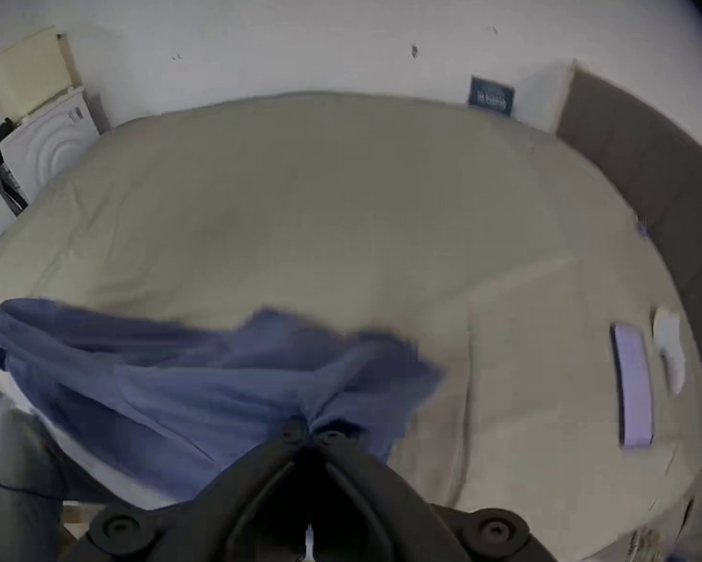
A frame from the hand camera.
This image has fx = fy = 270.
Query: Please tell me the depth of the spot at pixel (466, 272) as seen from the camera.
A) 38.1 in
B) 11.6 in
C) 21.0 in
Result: B
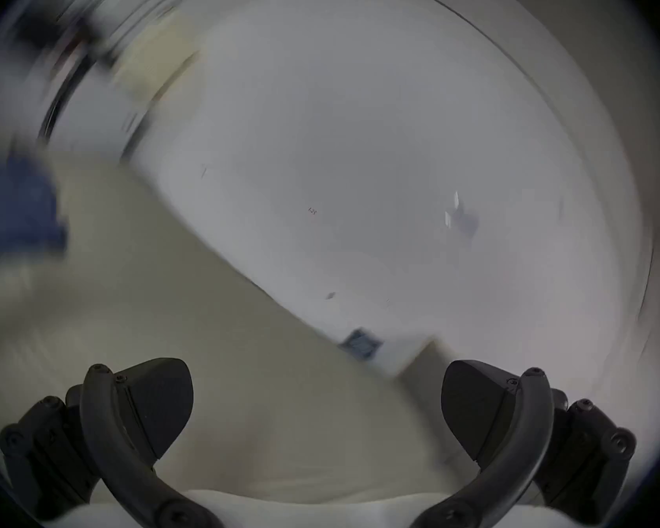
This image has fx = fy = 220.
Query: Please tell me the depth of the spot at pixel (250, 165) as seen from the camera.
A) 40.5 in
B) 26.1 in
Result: A
